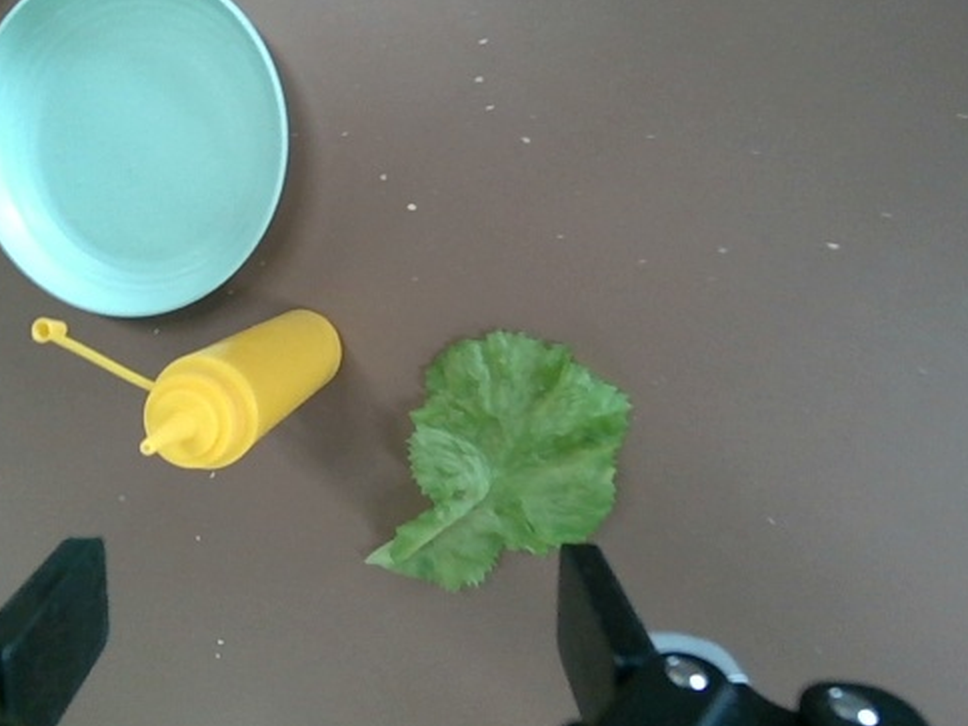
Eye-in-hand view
<question>If someone meant to list the yellow squeeze bottle near column 219, row 397 and the green lettuce leaf from left to right but mistakenly went right to left, which would they name first, the green lettuce leaf or the yellow squeeze bottle near column 219, row 397?</question>
<answer>The green lettuce leaf</answer>
<question>With only leftward moves allowed in the camera's view, which of the green lettuce leaf or the yellow squeeze bottle near column 219, row 397 should be moved to close the gap between them?</question>
<answer>The green lettuce leaf</answer>
